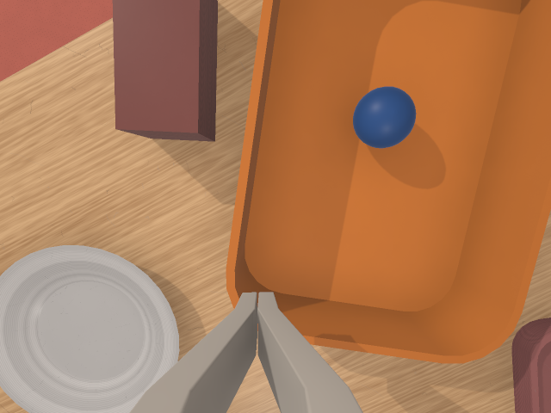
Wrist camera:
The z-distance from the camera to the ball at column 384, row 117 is 7.3 in.
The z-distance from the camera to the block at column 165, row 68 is 6.9 in.
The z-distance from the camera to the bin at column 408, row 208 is 9.2 in.
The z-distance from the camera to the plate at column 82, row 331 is 9.7 in.
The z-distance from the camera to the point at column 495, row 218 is 8.2 in.
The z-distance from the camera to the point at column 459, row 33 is 8.6 in.
